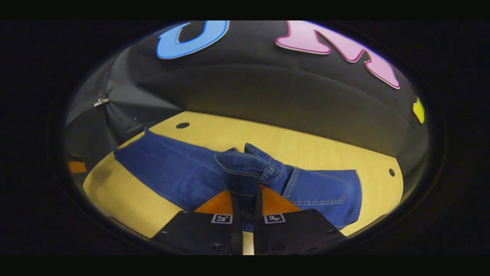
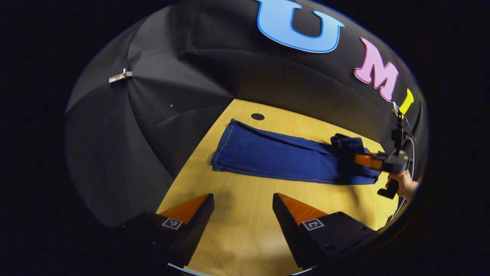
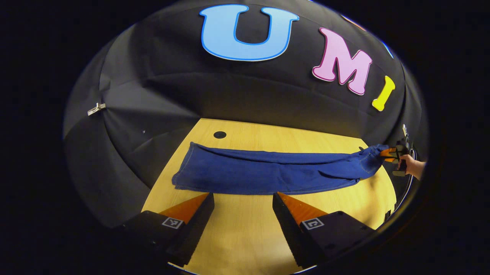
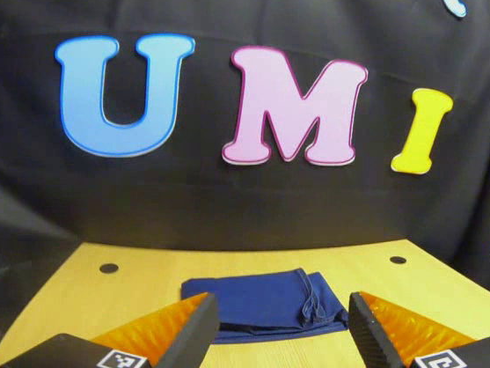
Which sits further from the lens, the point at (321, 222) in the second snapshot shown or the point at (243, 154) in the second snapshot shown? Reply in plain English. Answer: The point at (243, 154) in the second snapshot shown lies farther out.
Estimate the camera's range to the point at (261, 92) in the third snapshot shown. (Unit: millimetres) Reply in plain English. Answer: It's about 445 millimeters away.
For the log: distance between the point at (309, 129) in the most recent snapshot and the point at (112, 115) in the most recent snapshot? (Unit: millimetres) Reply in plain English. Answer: Around 440 millimeters.
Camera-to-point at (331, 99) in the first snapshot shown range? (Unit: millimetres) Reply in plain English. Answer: The camera is 212 millimeters from the point at (331, 99) in the first snapshot shown.
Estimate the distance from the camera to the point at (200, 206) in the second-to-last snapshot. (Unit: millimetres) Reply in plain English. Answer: 104 millimeters from the camera.
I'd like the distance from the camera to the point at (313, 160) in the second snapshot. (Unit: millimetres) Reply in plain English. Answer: 336 millimeters from the camera.
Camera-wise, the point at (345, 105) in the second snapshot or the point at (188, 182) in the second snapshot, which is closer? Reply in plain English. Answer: The point at (188, 182) in the second snapshot.
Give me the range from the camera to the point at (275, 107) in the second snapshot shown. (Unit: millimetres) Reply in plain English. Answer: Around 562 millimeters.
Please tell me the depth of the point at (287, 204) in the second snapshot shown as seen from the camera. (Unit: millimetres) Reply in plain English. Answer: Roughly 112 millimeters from the viewpoint.
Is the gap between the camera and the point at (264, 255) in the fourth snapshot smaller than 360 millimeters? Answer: No.
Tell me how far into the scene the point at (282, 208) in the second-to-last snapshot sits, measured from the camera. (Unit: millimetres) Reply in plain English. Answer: 107 millimeters from the camera.
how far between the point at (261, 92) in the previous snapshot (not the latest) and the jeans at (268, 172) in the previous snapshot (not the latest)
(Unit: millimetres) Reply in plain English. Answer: Roughly 330 millimeters.
